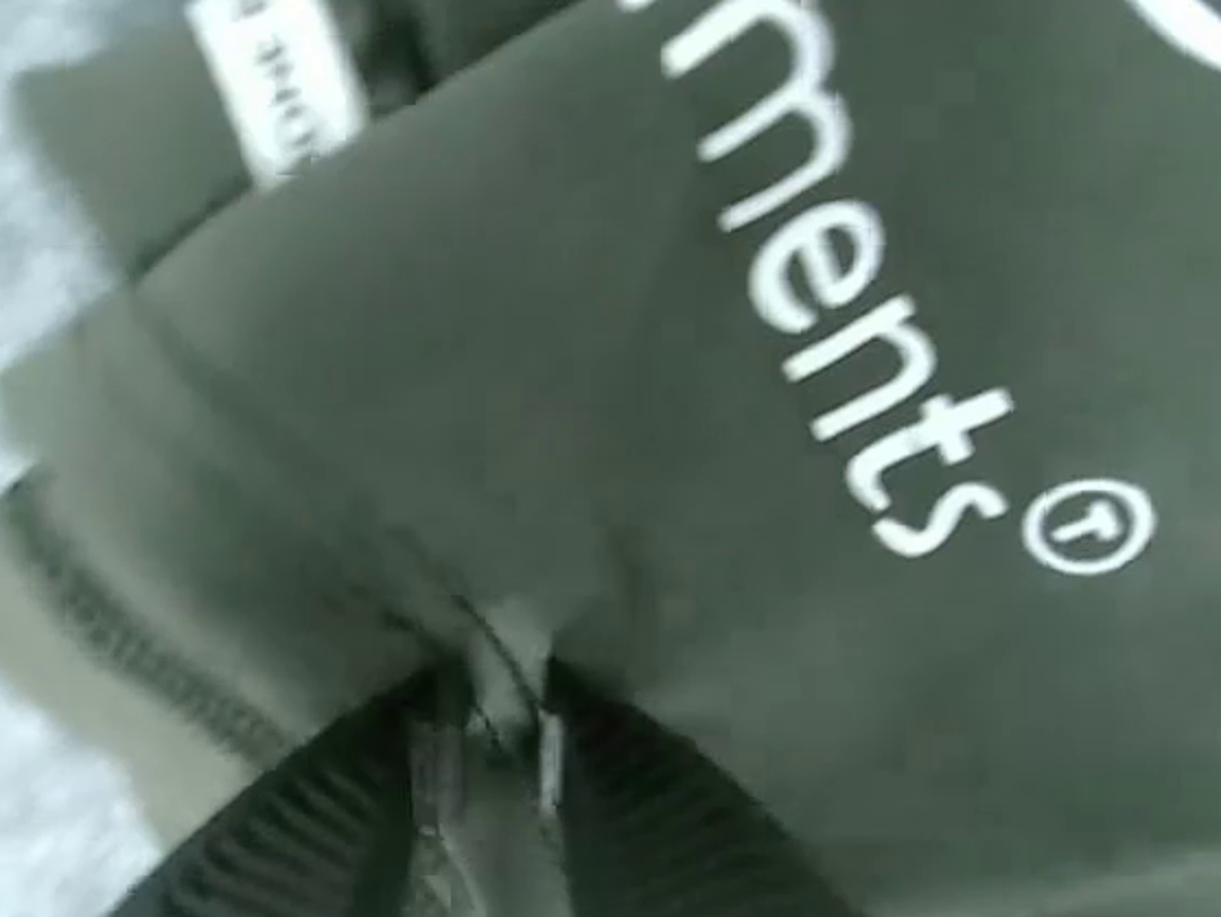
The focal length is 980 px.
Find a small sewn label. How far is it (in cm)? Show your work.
Location: (294, 103)
Opposite edges: (221, 98), (345, 48)
Span in the image = √((345 - 221)² + (98 - 48)²) = 134 px
Actual span ≈ 1.3 cm
Depth = focal length · actual span / span in the image = 980 · 1.3 / 134 = 9.5 cm
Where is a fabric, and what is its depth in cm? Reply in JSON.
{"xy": [756, 392], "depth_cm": 10.5}
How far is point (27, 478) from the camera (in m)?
0.117
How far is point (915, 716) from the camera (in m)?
0.117
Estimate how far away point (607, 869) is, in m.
0.093
